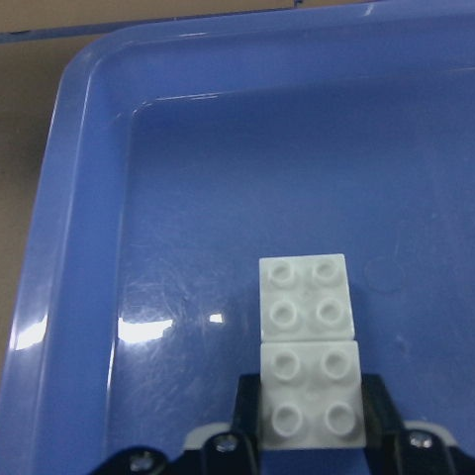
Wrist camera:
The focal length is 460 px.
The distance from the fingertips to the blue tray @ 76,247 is 10 cm.
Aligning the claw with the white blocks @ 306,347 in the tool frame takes 0 cm left and 2 cm up.
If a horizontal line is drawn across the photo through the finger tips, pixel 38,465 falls below it.
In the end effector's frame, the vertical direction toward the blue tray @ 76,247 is up.
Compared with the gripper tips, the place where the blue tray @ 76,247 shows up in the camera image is higher.
